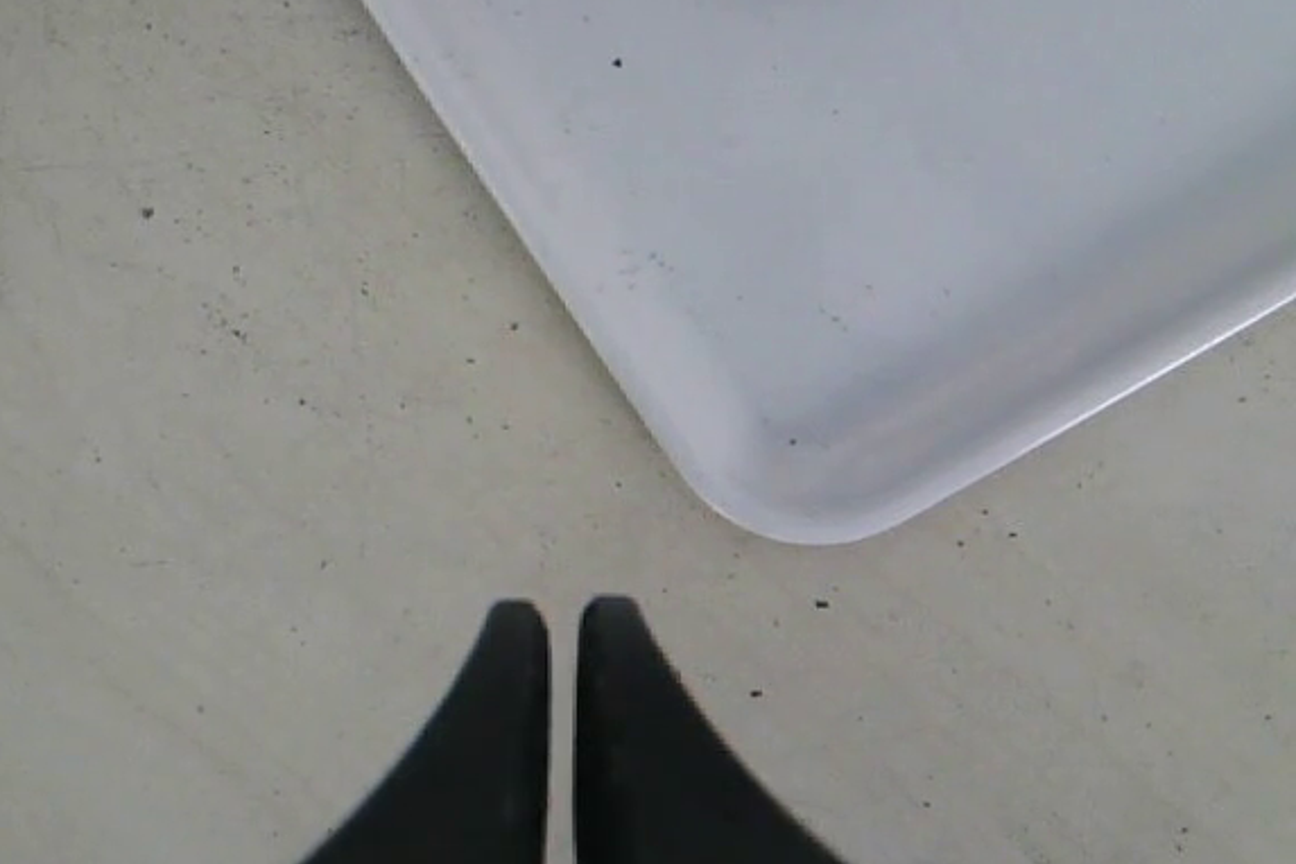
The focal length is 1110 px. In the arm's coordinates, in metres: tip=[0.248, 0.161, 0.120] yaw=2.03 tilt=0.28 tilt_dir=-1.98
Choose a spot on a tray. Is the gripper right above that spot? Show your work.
Tray: pixel (880, 197)
Where the gripper would land: (661, 456)
Error right in the picture ≈ 0.043 m
Error up in the picture ≈ 0.056 m
Picture right, in the arm's axes = (cos(yaw), sin(yaw)) = (cos(2.03), sin(2.03)) = (-0.443, 0.896)
Picture up, in the arm's axes = (-sin(yaw), cos(yaw)) = (-0.896, -0.443)
Move = error right × picture right + error up × picture up = 0.043 × (-0.443, 0.896) + 0.056 × (-0.896, -0.443) = (-0.069, 0.014) m
Goal = tip + move = (0.248, 0.161) + (-0.069, 0.014) = (0.179, 0.175) m
Length of the move = √((-0.069)² + 0.014²) = 0.070 m
Lined up (within 0.02 m)? 0.070 ≥ 0.02, so no
